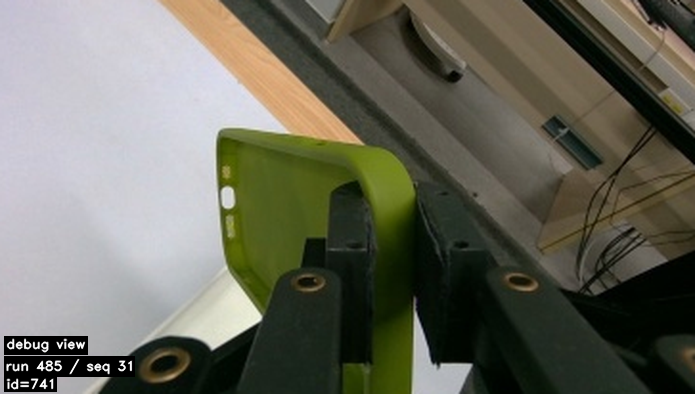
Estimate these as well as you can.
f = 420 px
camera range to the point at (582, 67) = 1205 mm
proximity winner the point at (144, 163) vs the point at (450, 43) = the point at (144, 163)
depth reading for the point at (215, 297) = 346 mm
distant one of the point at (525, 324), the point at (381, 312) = the point at (381, 312)
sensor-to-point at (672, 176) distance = 1206 mm
